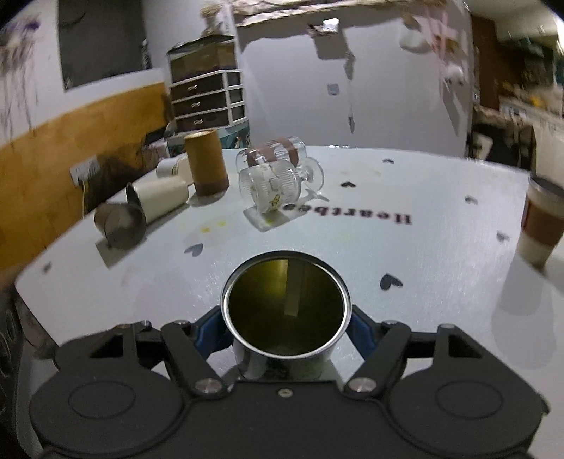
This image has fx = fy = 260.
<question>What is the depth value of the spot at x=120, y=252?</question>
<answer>36.7 cm</answer>
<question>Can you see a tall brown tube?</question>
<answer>yes</answer>
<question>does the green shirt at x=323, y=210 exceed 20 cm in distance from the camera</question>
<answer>The camera can't see the green shirt from here.</answer>
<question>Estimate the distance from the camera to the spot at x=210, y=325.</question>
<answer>10.8 cm</answer>
